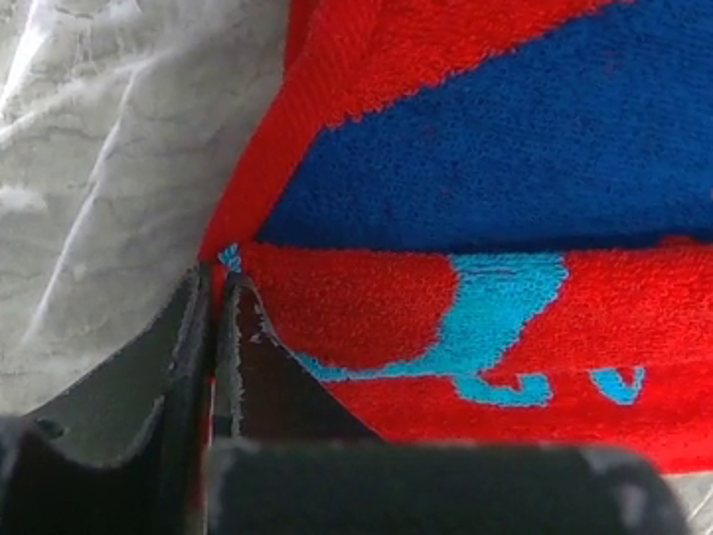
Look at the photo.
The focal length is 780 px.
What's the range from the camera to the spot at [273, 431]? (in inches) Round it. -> Around 3 in.
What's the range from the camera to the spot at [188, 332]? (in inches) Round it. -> Around 4 in.
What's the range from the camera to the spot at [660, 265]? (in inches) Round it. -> Around 6 in.
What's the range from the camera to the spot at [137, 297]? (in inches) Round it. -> Around 6 in.
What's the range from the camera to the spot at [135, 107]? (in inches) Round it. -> Around 5 in.
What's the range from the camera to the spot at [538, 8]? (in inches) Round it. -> Around 5 in.
